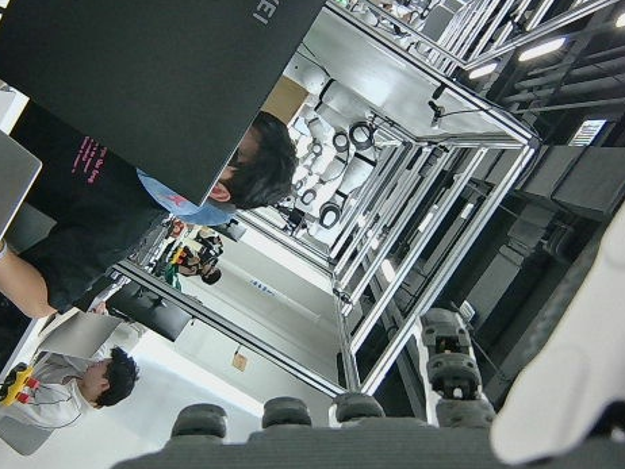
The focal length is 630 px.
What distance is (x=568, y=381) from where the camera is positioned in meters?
0.09

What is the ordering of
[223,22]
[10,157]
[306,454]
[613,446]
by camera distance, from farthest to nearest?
[10,157] → [223,22] → [306,454] → [613,446]

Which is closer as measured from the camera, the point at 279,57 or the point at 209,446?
the point at 209,446

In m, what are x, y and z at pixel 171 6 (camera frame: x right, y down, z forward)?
(-0.156, -0.253, 0.691)

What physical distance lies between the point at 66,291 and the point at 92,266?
6.7 centimetres

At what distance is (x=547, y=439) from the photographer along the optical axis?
87 mm

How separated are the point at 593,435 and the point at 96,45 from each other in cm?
72.6

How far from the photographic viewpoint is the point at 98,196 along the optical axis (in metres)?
1.22

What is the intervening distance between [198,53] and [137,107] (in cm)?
9.3

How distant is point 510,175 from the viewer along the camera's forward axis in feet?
7.08

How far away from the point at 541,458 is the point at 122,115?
692mm

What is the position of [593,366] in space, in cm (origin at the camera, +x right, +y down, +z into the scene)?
(3.9, 1.8, 8.6)

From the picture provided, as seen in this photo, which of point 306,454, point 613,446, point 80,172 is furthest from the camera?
point 80,172

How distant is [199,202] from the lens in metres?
0.71

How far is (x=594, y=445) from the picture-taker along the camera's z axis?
0.08m

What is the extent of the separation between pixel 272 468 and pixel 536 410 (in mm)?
42

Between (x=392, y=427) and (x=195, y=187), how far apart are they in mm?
620

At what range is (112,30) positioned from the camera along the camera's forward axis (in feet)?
2.31

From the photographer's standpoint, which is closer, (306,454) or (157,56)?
(306,454)

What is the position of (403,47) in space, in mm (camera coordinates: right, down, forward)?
(309, -632, 2115)

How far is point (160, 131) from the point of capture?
706 millimetres

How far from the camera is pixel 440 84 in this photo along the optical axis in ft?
7.01

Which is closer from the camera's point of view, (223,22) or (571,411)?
(571,411)
